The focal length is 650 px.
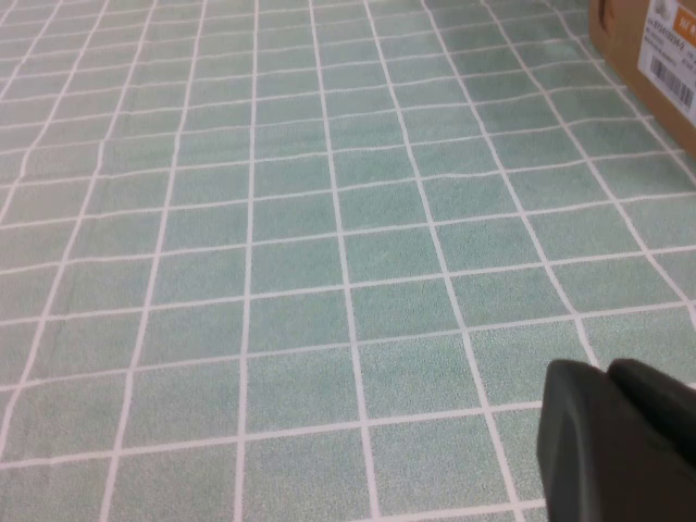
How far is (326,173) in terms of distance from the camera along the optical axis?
1.242ft

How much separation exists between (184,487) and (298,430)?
46mm

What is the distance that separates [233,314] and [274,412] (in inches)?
2.36

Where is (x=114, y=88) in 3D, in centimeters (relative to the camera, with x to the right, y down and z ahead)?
(-16.8, -13.2, 48.4)

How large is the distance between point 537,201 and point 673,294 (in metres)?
0.083

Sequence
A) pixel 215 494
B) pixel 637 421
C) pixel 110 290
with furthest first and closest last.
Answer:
pixel 110 290 → pixel 215 494 → pixel 637 421

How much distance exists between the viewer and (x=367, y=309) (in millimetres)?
295

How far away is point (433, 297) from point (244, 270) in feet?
0.308

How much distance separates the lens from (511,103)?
417 millimetres

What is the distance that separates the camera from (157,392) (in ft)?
0.889

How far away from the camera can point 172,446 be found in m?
0.251

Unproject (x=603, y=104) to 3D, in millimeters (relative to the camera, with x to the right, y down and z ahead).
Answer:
(159, -101, 406)

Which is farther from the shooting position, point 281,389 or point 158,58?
point 158,58

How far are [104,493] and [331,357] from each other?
9.9 cm

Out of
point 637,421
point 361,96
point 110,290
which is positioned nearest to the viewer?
point 637,421

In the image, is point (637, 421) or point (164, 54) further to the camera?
point (164, 54)

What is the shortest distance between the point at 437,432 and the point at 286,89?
29.4 centimetres

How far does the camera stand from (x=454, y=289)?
29.9cm

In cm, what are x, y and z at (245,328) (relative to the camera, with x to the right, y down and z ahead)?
(-4.4, 2.7, 29.3)

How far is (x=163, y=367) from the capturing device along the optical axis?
0.921 ft

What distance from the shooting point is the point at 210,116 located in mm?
440

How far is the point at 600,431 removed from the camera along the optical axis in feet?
0.285

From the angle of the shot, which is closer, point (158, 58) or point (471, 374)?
point (471, 374)
